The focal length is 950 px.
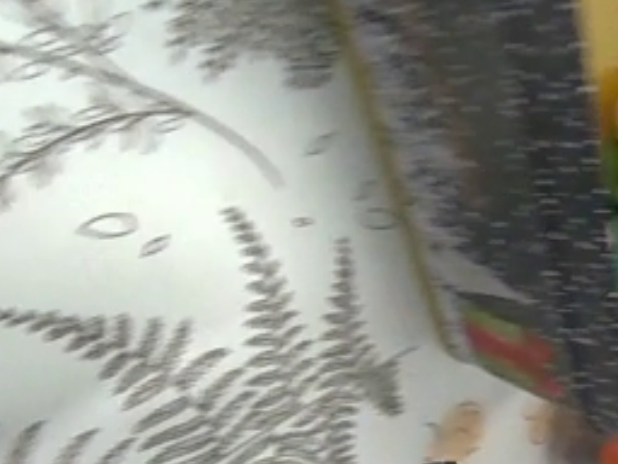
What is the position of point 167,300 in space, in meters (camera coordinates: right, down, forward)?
(-0.024, 0.012, 0.170)

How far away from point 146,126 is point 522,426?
0.142 m

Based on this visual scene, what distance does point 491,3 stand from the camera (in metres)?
0.141

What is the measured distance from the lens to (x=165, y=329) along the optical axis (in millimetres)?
171

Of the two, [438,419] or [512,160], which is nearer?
[512,160]

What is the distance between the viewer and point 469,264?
0.189 meters

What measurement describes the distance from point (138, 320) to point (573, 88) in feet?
0.268

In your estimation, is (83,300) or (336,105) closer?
(83,300)

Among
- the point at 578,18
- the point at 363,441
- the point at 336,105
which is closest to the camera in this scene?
the point at 578,18

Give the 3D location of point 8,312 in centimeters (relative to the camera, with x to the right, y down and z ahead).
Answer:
(-4.5, 1.3, 15.3)

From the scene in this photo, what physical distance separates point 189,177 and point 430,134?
1.70 inches

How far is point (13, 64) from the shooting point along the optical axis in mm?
145

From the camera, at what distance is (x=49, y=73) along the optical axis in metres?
0.148

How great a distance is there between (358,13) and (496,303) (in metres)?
0.062

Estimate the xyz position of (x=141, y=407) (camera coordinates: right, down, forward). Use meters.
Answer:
(-0.029, 0.031, 0.172)

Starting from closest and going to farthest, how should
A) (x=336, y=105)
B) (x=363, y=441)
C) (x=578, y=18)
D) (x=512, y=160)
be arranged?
1. (x=578, y=18)
2. (x=512, y=160)
3. (x=336, y=105)
4. (x=363, y=441)

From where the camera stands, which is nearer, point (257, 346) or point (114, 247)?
point (114, 247)

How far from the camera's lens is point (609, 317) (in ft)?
0.535

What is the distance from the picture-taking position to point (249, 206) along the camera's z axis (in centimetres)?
17.6

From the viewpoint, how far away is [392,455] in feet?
0.720

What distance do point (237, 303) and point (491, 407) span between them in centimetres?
9.0

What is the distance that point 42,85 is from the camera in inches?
5.82

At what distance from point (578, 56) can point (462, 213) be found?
0.051 metres
